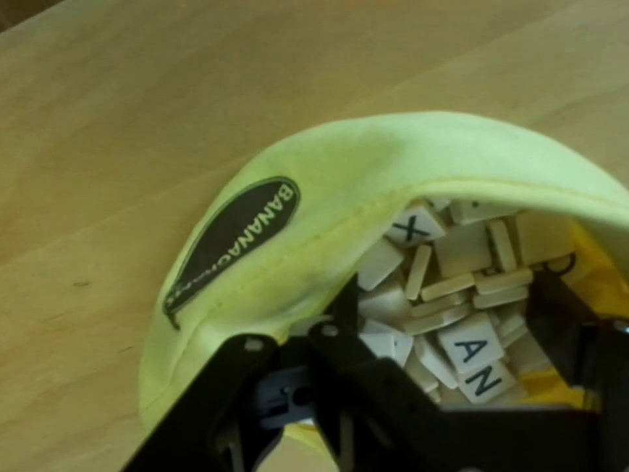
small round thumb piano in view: No.
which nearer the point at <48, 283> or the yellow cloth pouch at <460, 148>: yellow cloth pouch at <460, 148>
